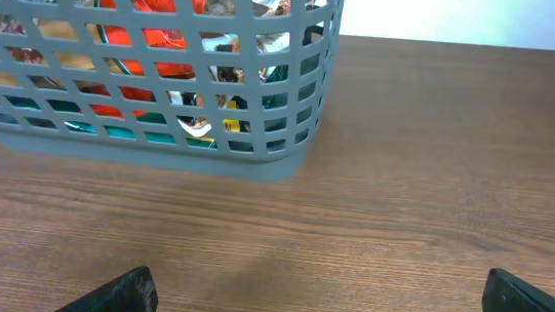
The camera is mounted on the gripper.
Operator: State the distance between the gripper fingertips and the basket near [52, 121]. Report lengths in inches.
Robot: About 12.3 in from the basket.
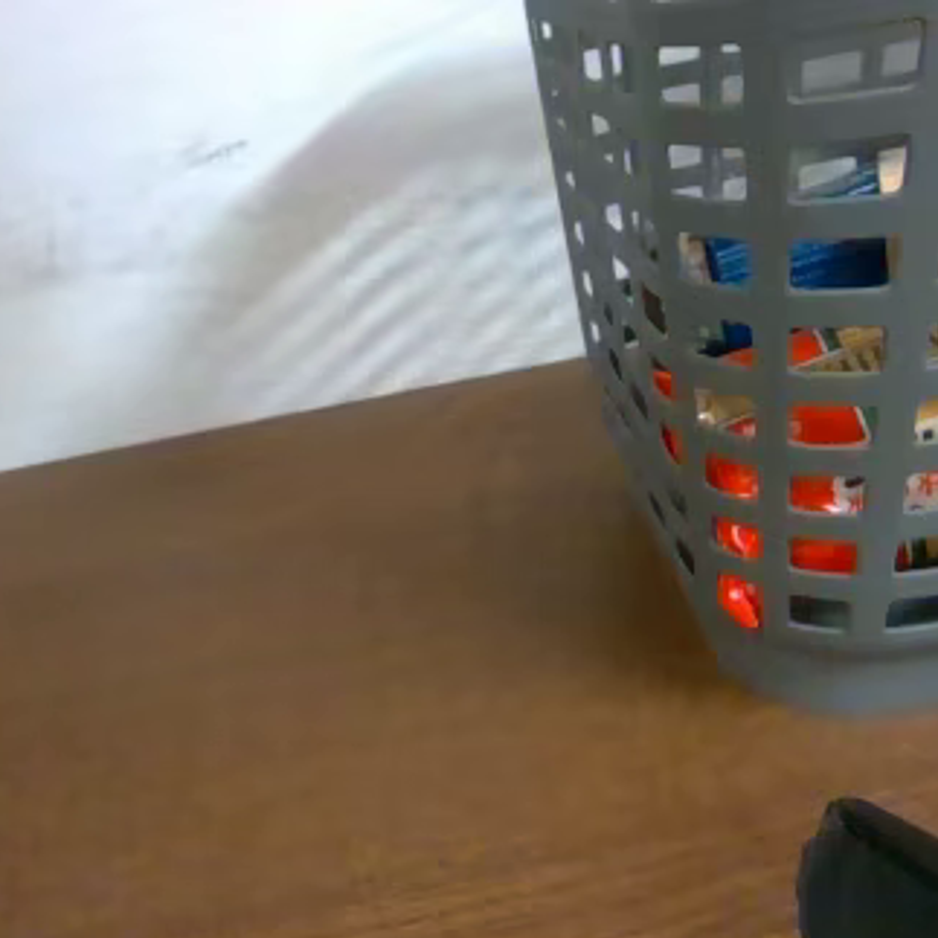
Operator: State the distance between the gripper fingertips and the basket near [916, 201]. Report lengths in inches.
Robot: About 7.9 in from the basket.
